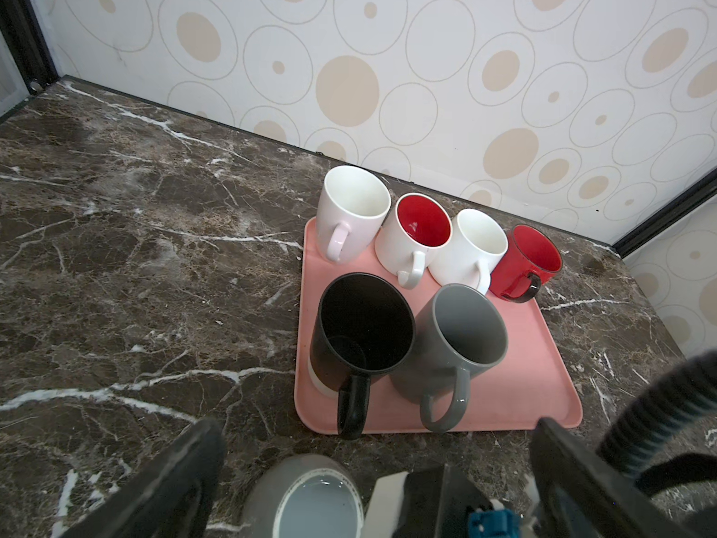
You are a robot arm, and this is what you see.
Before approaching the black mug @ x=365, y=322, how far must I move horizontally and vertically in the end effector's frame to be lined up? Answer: Left: 0.7 centimetres; down: 11.2 centimetres.
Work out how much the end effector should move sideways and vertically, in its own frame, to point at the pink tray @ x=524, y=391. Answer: Right: 20.0 centimetres; down: 23.5 centimetres.
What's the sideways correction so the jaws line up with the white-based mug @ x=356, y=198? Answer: Left: 2.0 centimetres.
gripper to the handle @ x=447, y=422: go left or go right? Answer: Right.
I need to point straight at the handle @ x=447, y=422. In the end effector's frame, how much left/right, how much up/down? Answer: Right: 6.4 centimetres; down: 14.1 centimetres.
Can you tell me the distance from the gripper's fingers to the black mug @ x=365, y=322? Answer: 23.3 centimetres.
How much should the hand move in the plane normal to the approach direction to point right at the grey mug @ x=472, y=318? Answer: Right: 10.5 centimetres; down: 10.6 centimetres.
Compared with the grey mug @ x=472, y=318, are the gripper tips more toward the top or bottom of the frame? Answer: Bottom.
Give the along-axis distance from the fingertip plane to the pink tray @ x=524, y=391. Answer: 22.7 centimetres.
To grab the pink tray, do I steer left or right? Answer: Right.
